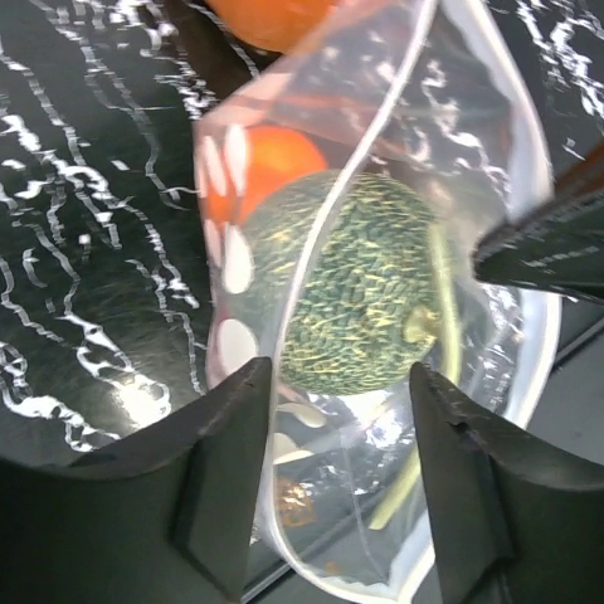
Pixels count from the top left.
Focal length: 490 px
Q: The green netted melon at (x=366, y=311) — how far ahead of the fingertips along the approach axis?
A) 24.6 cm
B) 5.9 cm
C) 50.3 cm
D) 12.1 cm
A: B)
